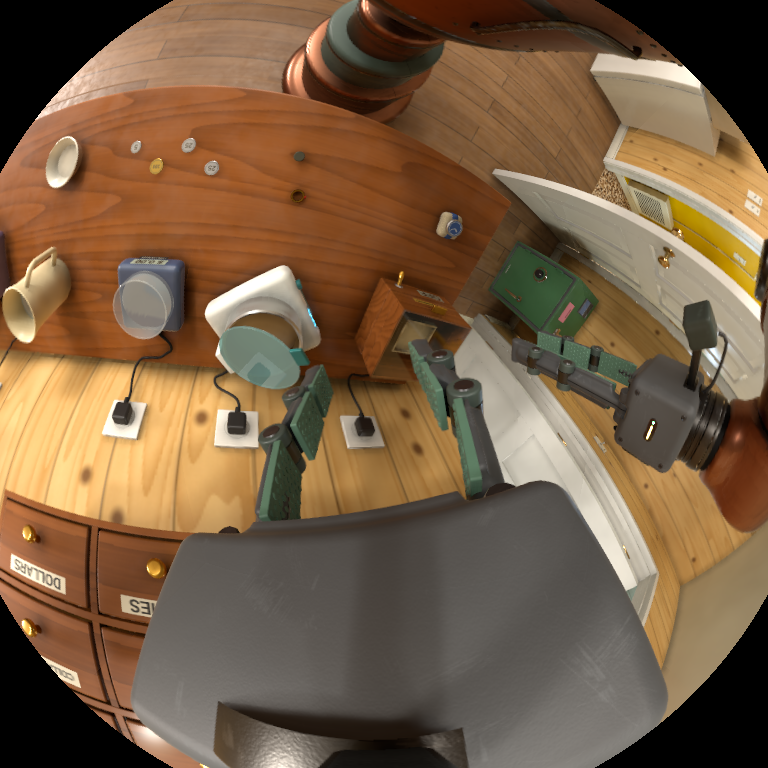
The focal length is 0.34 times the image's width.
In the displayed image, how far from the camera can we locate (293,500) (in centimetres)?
9.6

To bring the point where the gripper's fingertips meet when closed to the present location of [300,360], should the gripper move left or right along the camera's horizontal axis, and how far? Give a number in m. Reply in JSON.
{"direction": "left", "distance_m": 0.107}

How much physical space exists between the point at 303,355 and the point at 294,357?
0.60 inches

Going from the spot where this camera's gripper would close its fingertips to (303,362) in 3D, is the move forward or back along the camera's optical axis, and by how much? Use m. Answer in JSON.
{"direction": "forward", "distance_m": 0.186}

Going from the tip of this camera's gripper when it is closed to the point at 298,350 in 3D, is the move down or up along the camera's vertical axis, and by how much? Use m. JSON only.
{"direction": "up", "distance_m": 0.043}

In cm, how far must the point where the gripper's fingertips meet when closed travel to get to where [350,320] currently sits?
38.7

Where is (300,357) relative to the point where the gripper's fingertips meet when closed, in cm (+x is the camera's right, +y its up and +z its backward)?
(-10.5, 3.4, -17.8)

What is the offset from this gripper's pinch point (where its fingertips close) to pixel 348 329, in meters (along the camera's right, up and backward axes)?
(-0.065, 0.113, -0.375)

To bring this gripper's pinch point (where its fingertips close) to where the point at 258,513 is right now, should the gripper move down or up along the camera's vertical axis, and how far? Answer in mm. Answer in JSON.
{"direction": "down", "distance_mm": 45}

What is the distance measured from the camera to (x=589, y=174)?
1.062 m

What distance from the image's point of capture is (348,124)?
0.257 m

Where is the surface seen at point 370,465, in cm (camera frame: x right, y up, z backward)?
(-2.7, -16.3, -51.1)

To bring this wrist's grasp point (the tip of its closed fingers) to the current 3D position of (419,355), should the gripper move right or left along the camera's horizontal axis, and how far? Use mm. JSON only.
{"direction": "right", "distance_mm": 30}

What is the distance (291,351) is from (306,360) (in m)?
0.025

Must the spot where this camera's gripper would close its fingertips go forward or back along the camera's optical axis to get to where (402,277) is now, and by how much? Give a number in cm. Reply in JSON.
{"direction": "forward", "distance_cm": 29.3}

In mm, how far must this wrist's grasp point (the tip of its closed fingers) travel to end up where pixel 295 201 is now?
345

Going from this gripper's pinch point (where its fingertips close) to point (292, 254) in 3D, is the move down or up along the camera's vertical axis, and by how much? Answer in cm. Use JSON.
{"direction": "up", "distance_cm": 21.8}

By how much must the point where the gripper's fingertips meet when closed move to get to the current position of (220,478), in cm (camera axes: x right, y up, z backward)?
(-26.1, -15.8, -18.9)

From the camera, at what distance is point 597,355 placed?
0.210 meters

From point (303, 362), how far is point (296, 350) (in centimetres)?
2.3
